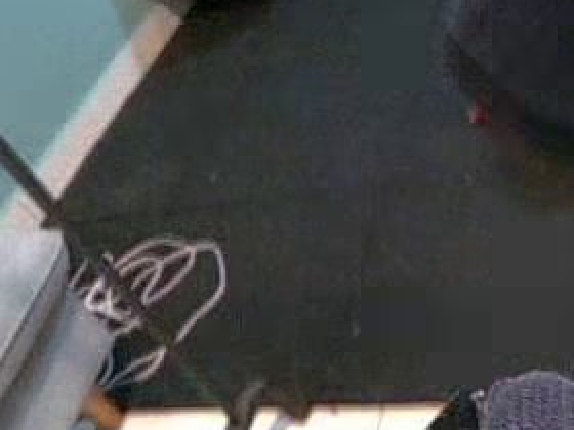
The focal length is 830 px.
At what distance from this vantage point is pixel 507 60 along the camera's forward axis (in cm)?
33.6

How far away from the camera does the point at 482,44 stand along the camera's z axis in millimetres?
343

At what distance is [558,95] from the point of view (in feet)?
1.076

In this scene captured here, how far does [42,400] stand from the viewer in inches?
37.00

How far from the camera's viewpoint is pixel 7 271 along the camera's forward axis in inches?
37.84

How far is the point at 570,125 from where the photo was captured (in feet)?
1.086

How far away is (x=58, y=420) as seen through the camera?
96.0cm

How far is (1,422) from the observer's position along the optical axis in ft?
2.964

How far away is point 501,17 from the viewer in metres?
0.332
